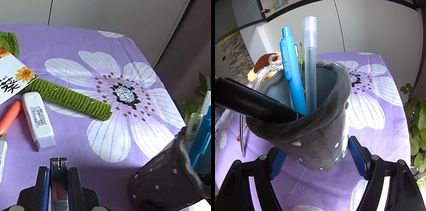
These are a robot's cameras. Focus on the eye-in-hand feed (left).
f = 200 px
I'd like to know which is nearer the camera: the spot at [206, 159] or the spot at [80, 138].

The spot at [206, 159], it seems.

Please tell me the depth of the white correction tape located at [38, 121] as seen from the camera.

The depth is 21.0 cm.

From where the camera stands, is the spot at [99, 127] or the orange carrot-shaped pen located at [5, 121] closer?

the orange carrot-shaped pen located at [5, 121]

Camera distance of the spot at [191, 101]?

Maybe 54.4 cm.

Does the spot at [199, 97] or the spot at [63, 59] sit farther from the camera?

The spot at [199, 97] is the farther one.

